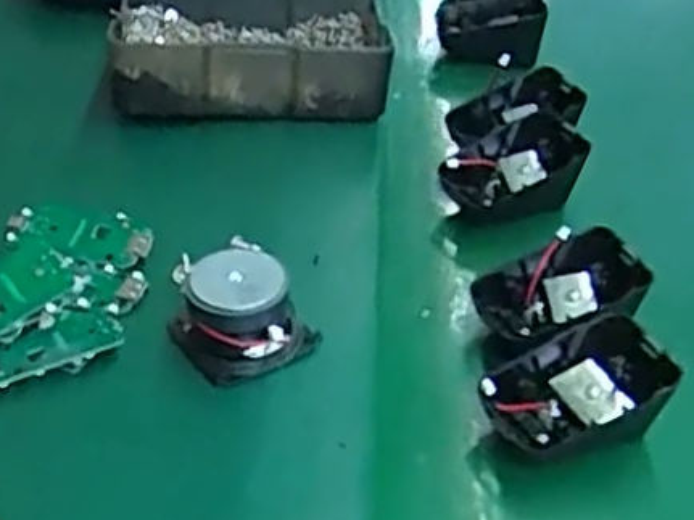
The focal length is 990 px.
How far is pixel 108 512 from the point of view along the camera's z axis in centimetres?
37.2

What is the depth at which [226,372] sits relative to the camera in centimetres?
41.6

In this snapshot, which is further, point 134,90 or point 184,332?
point 134,90

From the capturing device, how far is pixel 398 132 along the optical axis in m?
0.567

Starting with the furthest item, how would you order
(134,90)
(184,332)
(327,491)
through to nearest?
(134,90)
(184,332)
(327,491)

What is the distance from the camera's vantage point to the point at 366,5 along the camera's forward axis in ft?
2.094

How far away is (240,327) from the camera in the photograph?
40.2 centimetres

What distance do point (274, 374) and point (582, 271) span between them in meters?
0.149

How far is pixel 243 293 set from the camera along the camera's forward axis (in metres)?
0.402

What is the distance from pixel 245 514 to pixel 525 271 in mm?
177

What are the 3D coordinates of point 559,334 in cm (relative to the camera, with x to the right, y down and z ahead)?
(8.6, 3.1, 41.8)

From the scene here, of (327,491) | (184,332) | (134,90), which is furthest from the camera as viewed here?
(134,90)

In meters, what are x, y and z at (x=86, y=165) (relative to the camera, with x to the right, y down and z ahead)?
(-0.176, -0.063, 0.657)

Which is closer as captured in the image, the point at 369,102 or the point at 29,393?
the point at 29,393

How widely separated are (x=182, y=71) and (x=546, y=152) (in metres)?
0.203

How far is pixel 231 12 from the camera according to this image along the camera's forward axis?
643 mm

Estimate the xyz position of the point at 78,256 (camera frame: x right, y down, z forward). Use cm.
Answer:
(-13.1, -0.1, 47.1)

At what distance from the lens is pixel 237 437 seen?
39.9 centimetres

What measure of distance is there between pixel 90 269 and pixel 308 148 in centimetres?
16.5

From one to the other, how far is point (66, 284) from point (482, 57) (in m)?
0.337

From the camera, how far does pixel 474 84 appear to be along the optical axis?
2.165ft

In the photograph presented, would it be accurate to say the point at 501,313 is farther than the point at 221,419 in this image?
Yes

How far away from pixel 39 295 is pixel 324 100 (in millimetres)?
222
